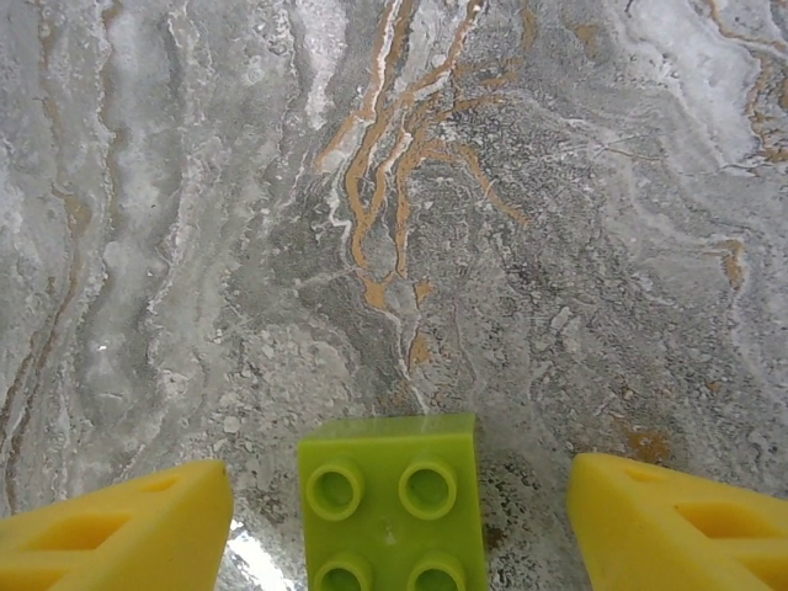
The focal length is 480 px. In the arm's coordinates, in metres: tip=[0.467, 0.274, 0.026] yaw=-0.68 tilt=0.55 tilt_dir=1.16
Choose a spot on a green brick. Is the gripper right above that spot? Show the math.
Green brick: pixel (392, 505)
Spot straight below the gripper: (401, 478)
Gap right in the image ≈ 0.000 m
Gap up in the image ≈ -0.001 m
Image right, in the arm's axes = (cos(yaw), sin(yaw)) = (cos(-0.68), sin(-0.68)) = (0.778, -0.629)
Image up, in the arm's axes = (-sin(yaw), cos(yaw)) = (0.629, 0.778)
Move = gap right × image right + gap up × image up = 0.000 × (0.778, -0.629) + (-0.001) × (0.629, 0.778) = (-0.001, -0.001) m
New position = tip + move = (0.467, 0.274) + (-0.001, -0.001) = (0.466, 0.273) m
Length of the move = √((-0.001)² + (-0.001)²) = 0.001 m
Lined up (within 0.02 m)? 0.001 < 0.02, so yes
